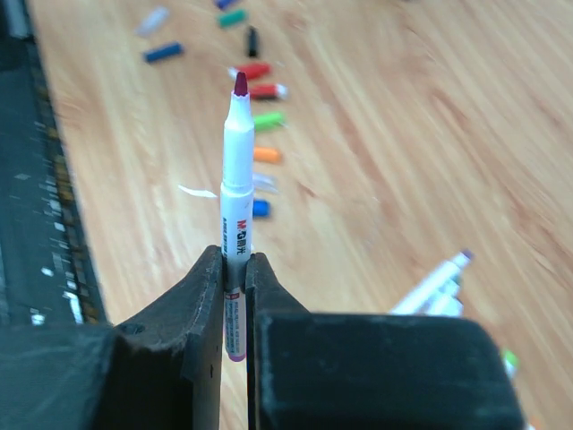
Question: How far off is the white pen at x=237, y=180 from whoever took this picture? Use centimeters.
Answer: Close to 10.9 cm.

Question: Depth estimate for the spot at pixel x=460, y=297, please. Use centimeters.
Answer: 32.6 cm or so.

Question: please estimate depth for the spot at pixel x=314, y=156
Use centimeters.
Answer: Roughly 36.5 cm from the viewpoint.

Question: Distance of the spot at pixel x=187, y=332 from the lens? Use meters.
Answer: 0.071 m.

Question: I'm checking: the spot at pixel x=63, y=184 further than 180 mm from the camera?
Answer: Yes.

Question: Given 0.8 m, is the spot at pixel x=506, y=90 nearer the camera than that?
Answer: Yes.

